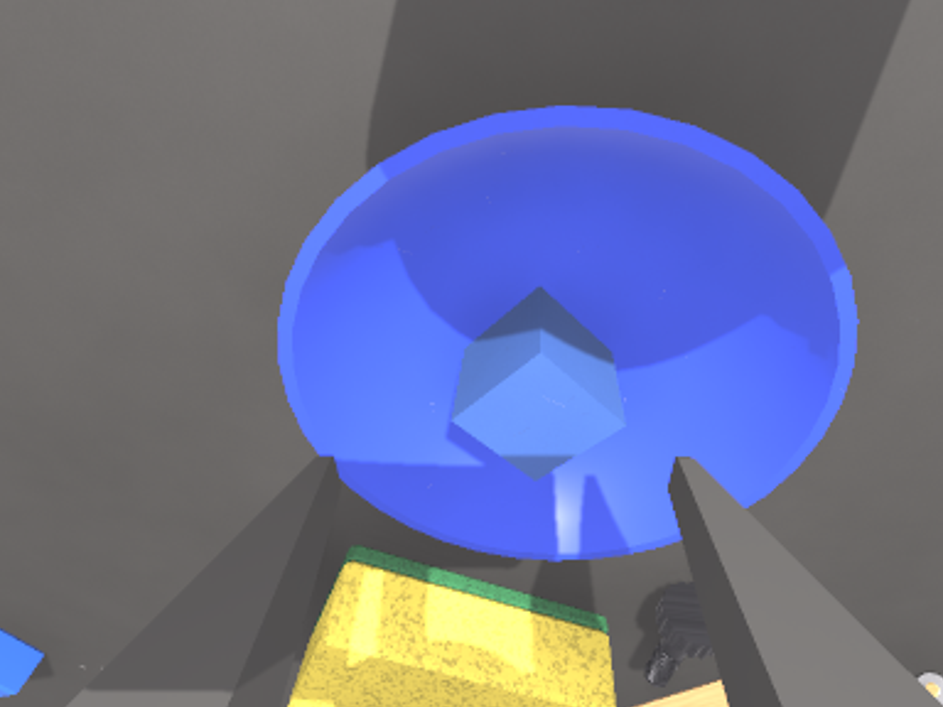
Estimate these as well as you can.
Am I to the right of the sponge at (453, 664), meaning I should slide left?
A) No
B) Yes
B
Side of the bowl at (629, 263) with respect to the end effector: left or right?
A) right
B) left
A
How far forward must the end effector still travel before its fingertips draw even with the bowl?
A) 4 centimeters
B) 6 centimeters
A
